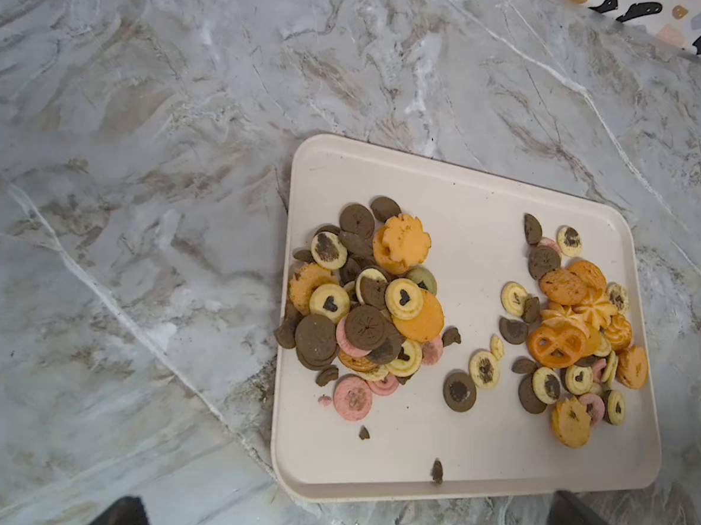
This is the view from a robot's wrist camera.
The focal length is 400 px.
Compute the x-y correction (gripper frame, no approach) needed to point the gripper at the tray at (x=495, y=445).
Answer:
12.6 centimetres right, then 17.8 centimetres down
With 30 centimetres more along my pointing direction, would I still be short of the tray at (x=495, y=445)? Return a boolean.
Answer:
False
